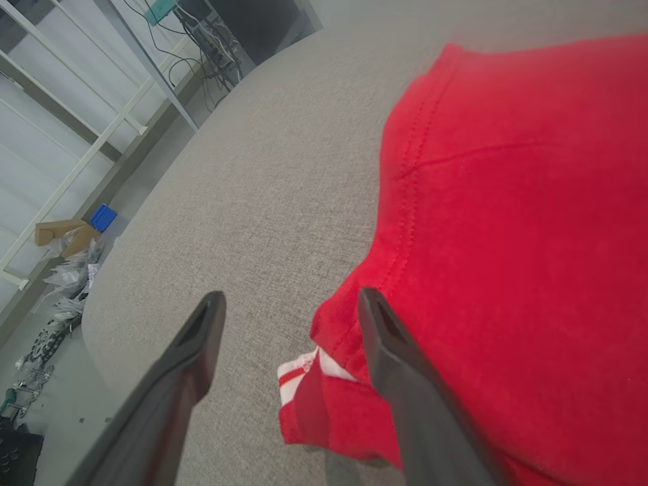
1. Straight-line distance, the surface at (165, 366) to the surface at (264, 28)? No need to be exact. Answer in a sentence.
distance from the surface at (165, 366) to the surface at (264, 28) is roughly 139 cm
2. At what distance from the camera does the surface at (165, 366) appear? No need to be exact. Answer in a sentence.
From the lens, the surface at (165, 366) is about 7 cm away.
3. Give the range difference of the surface at (264, 28) relative to the surface at (146, 436). No need to be exact. Answer in a sentence.
The additional distance from the camera to the surface at (264, 28), beyond the surface at (146, 436), is 113 cm.
